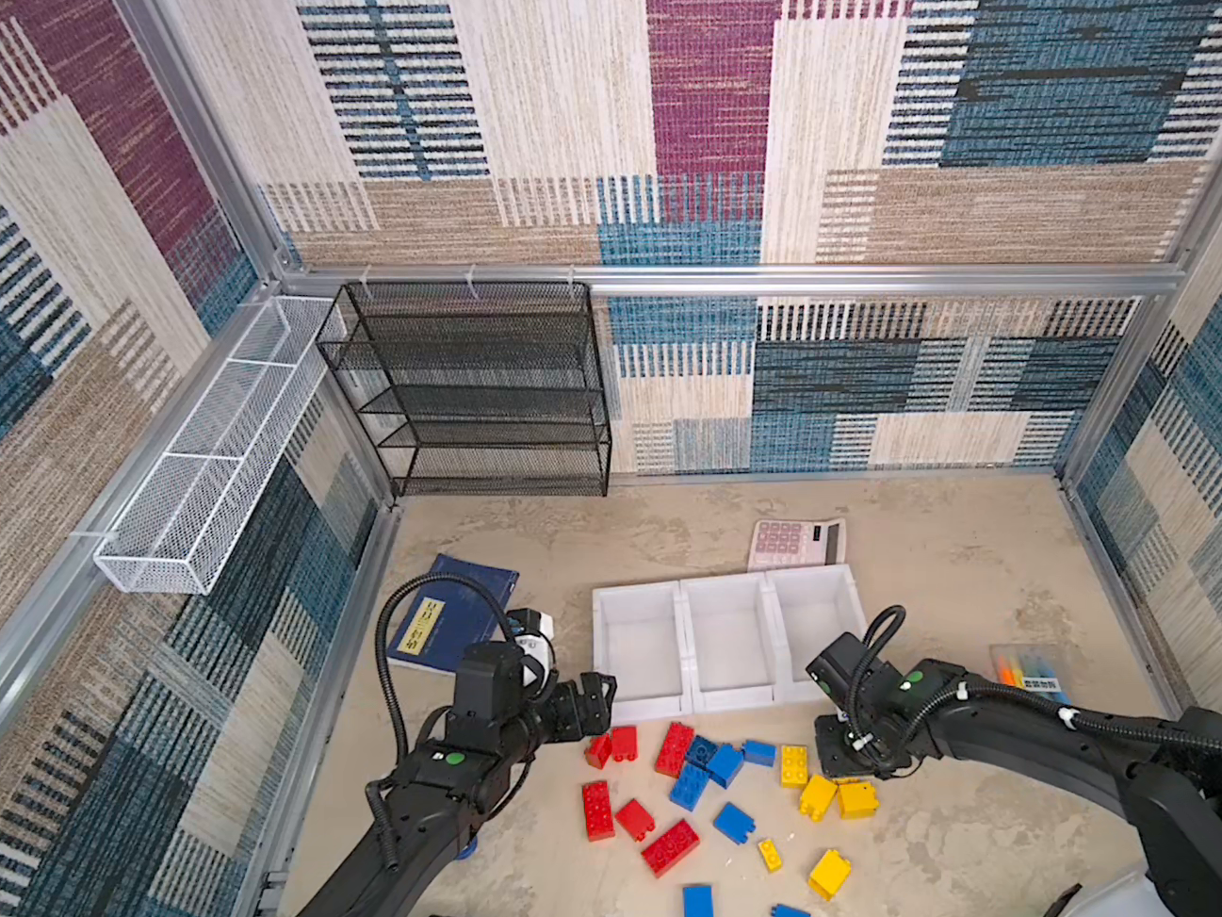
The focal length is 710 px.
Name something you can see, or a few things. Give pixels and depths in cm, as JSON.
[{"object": "red lego low brick", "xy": [679, 839], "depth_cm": 83.9}, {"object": "yellow lego front brick", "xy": [833, 869], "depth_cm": 80.7}, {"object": "white wire mesh basket", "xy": [179, 521], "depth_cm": 72.4}, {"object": "blue lego centre brick", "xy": [735, 824], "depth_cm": 86.2}, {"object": "pink calculator", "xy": [776, 542], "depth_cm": 112.0}, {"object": "black mesh shelf rack", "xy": [467, 388], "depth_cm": 112.0}]
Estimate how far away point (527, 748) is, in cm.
70.9
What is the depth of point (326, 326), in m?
0.881
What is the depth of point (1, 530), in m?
0.580
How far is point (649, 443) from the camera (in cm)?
121.0
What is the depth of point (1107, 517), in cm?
117.9
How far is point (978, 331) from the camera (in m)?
1.065
